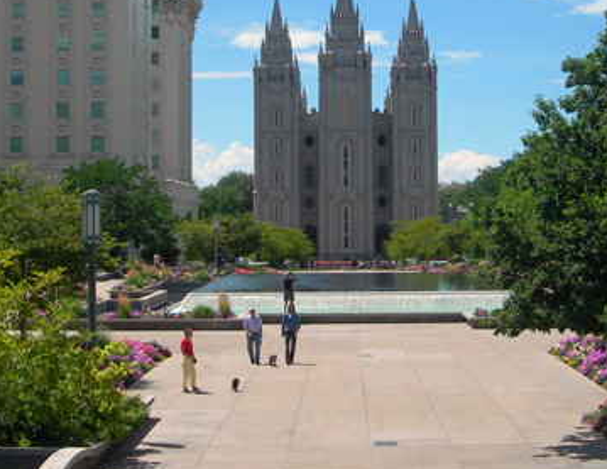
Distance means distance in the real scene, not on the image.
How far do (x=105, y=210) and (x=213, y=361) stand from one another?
32766 mm

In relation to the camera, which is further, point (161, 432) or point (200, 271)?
point (200, 271)

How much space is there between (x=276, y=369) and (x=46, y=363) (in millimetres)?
9799

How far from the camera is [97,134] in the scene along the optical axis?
69176 mm

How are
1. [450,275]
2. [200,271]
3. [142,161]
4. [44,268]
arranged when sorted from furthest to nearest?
[142,161]
[450,275]
[200,271]
[44,268]

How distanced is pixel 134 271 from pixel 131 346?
2242 centimetres

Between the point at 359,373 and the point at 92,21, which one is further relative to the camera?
the point at 92,21

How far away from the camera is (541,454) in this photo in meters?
13.1

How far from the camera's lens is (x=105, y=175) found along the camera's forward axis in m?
55.6

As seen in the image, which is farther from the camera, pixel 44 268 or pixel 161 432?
pixel 44 268

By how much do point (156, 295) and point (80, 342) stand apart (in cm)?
2187

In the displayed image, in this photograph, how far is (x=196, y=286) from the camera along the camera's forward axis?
45231 mm

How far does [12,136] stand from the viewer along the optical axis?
69647 mm

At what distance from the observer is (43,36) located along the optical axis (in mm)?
69024

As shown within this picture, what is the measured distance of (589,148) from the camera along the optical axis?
14080 mm

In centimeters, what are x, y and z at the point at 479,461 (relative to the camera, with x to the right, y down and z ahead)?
(231, 297, 1283)

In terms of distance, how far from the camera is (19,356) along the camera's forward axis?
983 cm

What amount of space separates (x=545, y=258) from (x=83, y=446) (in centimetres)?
663

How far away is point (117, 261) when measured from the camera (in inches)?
1808

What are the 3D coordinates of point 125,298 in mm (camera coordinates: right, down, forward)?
(-5470, 1960, 30044)

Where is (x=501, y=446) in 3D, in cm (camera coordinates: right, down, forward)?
(277, 295, 1365)

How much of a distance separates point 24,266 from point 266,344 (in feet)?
20.9

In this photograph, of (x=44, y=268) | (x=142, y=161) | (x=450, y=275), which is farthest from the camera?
(x=142, y=161)
